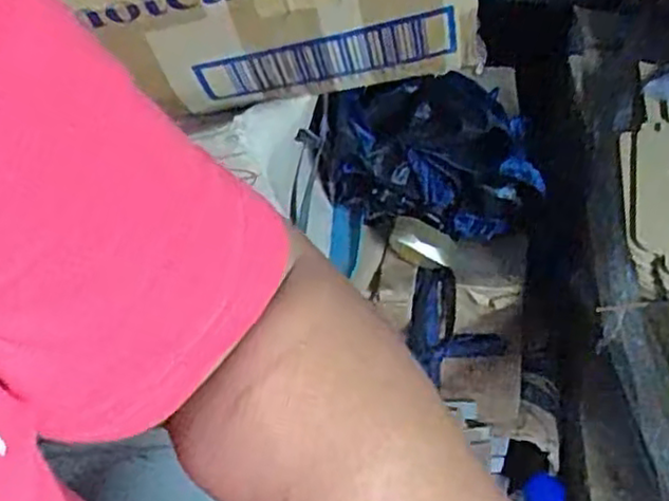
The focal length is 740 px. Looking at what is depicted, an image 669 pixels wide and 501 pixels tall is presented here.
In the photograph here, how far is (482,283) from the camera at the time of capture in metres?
0.536

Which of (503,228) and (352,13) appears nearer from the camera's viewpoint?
(352,13)

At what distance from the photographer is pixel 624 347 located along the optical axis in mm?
417

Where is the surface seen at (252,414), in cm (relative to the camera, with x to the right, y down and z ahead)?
(-2.7, 5.4, 25.1)

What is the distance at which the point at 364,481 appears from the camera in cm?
23.3

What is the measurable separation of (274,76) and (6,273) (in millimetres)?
303

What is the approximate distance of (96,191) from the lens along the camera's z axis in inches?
7.76

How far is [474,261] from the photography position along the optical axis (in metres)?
0.576

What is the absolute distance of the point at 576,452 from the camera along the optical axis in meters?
0.619

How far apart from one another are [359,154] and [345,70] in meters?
0.096

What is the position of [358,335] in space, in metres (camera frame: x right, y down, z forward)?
(0.009, 0.030, 0.264)

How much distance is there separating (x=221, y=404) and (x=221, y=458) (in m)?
0.019

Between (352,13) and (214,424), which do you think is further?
(352,13)

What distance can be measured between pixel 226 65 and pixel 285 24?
1.90 inches

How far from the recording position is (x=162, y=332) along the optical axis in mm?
221

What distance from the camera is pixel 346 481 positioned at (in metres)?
0.234

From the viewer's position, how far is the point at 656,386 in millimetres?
391

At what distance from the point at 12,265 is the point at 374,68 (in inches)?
12.53

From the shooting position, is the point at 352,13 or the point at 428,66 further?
the point at 428,66

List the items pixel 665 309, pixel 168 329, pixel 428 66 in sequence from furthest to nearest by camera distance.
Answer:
pixel 428 66, pixel 665 309, pixel 168 329

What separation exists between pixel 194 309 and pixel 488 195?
1.183 ft

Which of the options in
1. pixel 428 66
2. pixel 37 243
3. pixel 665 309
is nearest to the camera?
pixel 37 243

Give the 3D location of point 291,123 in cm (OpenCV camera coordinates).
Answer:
(-2.9, -8.6, 50.0)
